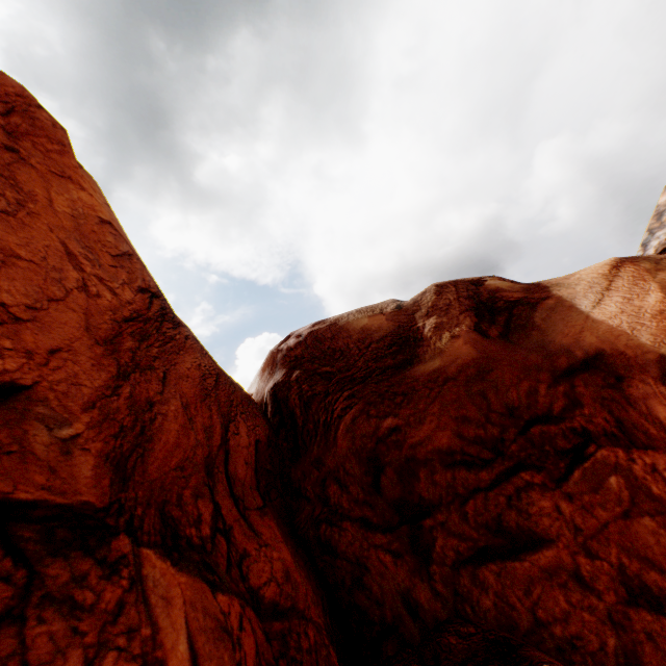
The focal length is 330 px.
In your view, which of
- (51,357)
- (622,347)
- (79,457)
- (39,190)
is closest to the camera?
(79,457)

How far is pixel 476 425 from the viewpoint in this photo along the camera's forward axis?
28.0 feet

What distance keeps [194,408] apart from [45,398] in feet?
10.6

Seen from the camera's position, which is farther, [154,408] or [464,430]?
[464,430]

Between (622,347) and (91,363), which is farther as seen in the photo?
(622,347)

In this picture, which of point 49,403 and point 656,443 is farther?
point 656,443

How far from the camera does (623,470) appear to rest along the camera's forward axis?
6.75 m

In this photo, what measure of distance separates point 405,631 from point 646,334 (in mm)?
9316

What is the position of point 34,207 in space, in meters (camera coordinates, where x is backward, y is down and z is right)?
(-6.91, -2.60, -6.18)

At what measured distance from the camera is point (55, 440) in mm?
4754

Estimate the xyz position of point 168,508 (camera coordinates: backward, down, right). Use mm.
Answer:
(-5465, 2878, -2707)

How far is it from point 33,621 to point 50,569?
1.60 ft

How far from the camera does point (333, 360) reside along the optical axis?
42.3 ft

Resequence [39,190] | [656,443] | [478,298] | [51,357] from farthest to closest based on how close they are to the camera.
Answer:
[478,298] > [39,190] > [656,443] > [51,357]

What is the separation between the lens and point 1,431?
4.32m

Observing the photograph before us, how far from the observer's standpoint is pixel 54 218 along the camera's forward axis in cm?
725

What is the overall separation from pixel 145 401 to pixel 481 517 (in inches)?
307

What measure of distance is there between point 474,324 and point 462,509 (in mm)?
5309

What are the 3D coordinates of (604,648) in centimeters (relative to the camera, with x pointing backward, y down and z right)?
(-632, 600, 515)

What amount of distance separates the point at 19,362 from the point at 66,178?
5333 millimetres

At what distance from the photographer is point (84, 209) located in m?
8.14

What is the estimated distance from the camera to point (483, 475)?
7.96 metres

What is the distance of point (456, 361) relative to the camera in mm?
9945
